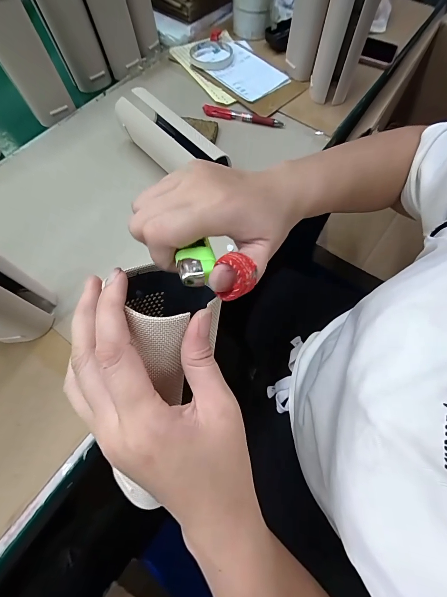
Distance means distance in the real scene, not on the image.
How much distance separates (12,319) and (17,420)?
0.333 feet

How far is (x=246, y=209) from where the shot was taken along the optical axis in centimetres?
15.9

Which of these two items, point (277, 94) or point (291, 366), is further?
point (277, 94)

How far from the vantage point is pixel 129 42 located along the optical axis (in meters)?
0.477

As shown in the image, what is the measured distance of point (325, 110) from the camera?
0.464 m

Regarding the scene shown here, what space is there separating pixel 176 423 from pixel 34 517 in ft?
0.782

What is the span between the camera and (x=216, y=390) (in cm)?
16.0

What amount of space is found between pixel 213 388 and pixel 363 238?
1.347 ft

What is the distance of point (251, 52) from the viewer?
19.86 inches

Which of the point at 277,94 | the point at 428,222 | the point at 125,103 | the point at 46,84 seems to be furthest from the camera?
the point at 277,94

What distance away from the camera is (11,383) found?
316mm

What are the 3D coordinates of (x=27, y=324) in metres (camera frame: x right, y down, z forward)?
(-0.204, 0.026, 0.311)

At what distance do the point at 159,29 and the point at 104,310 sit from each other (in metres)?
0.657

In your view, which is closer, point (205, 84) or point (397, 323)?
point (397, 323)

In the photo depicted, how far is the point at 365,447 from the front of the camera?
17.6cm

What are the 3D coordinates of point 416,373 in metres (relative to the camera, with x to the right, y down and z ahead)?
(0.120, 0.045, 0.171)

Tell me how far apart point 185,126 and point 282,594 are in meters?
0.455

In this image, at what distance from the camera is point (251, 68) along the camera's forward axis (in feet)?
1.581

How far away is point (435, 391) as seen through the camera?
0.528 feet

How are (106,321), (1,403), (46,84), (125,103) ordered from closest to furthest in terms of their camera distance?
(106,321)
(1,403)
(125,103)
(46,84)

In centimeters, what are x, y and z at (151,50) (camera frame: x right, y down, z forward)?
(-13.9, -48.6, 52.1)

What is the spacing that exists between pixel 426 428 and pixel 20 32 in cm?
61.3

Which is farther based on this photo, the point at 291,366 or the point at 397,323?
the point at 291,366
